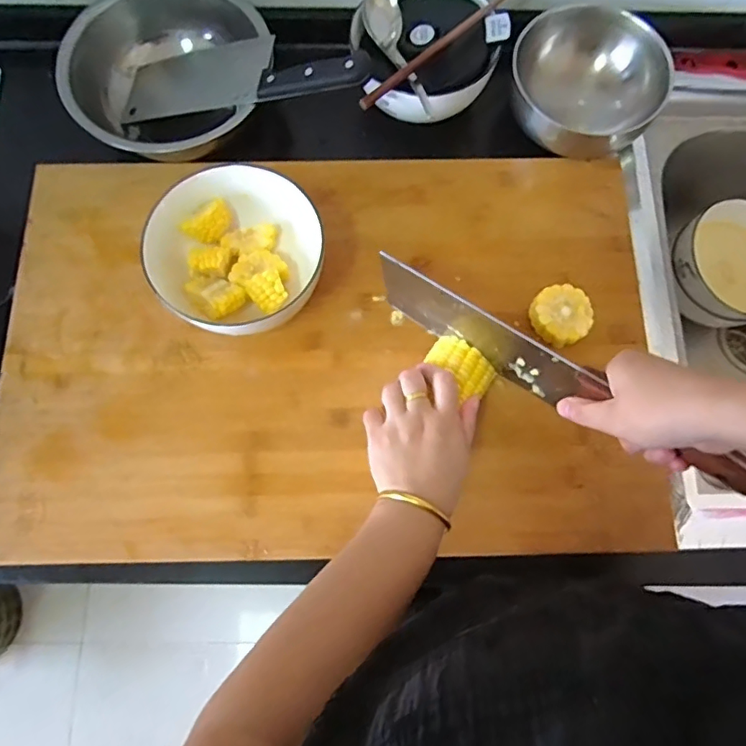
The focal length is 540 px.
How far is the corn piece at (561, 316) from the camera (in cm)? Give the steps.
Edges: (528, 315), (594, 315)
Physical span: about 6.1 cm
Apparent span = 594 - 528 = 66 px
Distance from the camera = focal length * physical span / apparent span = 540 * 6.1 / 66 = 49.9 cm
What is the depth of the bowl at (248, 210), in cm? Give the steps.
Edges: (140, 250), (323, 250)
Physical span: about 16.6 cm
Apparent span = 323 - 140 = 183 px
Distance from the camera = focal length * physical span / apparent span = 540 * 16.6 / 183 = 49.0 cm
